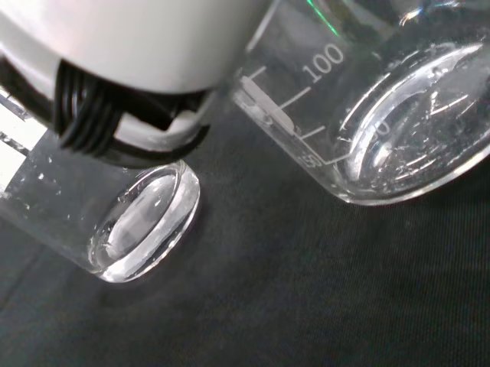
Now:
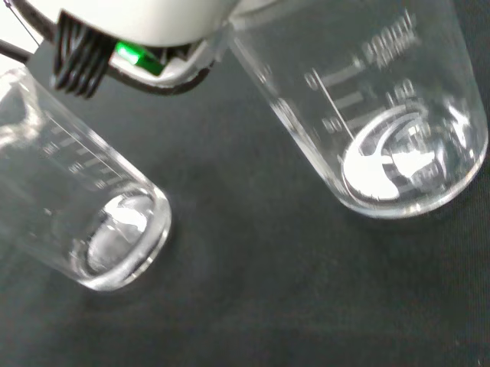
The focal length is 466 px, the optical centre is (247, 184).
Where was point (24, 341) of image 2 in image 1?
[33, 344]
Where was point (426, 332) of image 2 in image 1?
out of view
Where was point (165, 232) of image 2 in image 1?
[191, 213]
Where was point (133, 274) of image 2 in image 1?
[153, 262]
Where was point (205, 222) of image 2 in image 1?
[236, 198]
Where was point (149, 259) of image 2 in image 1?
[171, 244]
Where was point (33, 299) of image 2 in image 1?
[49, 298]
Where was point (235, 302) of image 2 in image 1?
[267, 285]
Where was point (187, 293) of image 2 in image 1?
[210, 279]
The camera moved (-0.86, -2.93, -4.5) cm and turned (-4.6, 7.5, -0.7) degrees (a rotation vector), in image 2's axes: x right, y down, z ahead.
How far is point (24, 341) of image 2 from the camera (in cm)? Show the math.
In image 1: (33, 344)
Lens distortion: small
Corrected for the turn = (33, 344) rotated by (4.6, -7.5, 0.7) degrees = (-41, 310)
Disparity in x = -41 - 24 = -65 px
Pixels from centre = -41 - 247 = -288 px
Depth = (focal length · move right - pixels from centre · move ahead) / disparity = (466 · (-0.86) - (-288) · (-4.5)) / (-65) = (-400.76 - 1296) / (-65) = -1696.76 / (-65) = 26.1 cm
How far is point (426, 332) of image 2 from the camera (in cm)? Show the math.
In image 1: out of view, so can't triangulate
Estimated depth ≈ 15.1 cm
